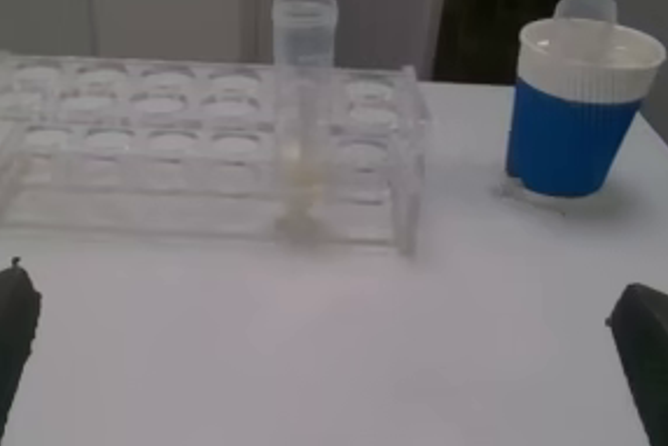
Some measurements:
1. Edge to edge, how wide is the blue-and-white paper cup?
64 mm
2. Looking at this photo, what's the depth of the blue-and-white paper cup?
405 mm
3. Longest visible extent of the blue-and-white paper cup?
96 mm
